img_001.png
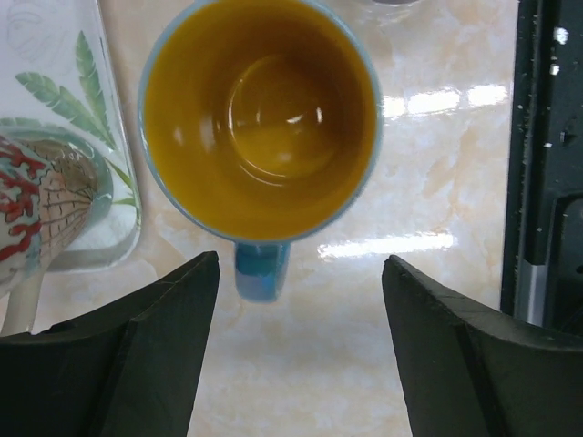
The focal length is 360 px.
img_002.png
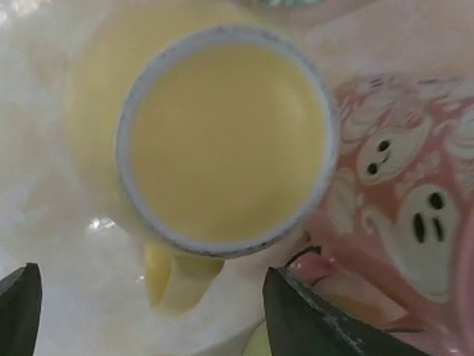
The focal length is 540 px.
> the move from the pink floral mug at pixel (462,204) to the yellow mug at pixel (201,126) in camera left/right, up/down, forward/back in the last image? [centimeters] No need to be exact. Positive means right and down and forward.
-7, -2, -1
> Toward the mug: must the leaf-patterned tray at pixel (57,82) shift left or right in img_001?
right
